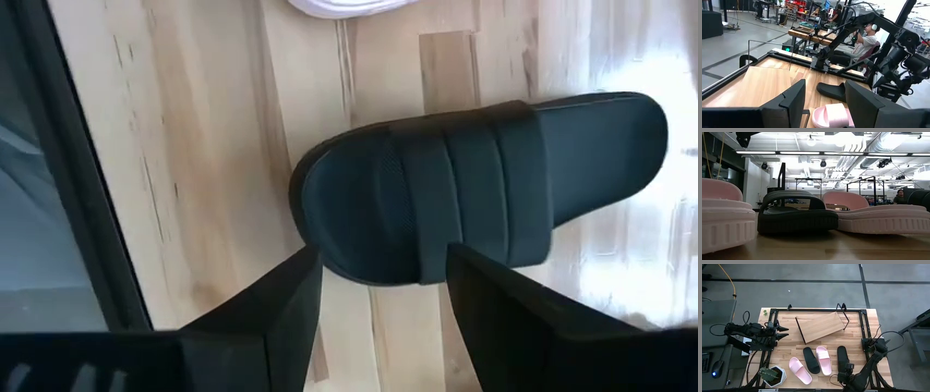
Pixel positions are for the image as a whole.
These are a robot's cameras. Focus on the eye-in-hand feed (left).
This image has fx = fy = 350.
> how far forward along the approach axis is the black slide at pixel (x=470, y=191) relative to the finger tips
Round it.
7 centimetres
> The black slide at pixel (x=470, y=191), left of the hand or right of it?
right
